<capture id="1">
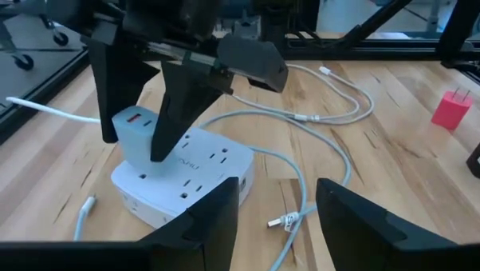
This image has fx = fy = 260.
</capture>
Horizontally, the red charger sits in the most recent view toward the right.
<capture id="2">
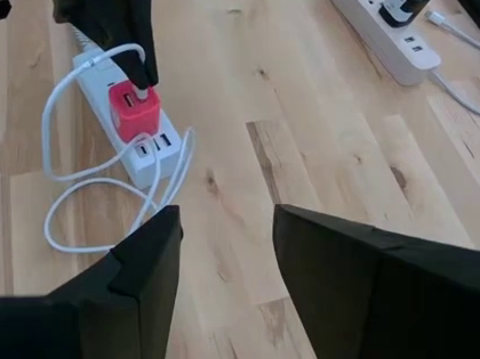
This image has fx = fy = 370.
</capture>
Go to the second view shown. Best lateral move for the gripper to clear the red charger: right.
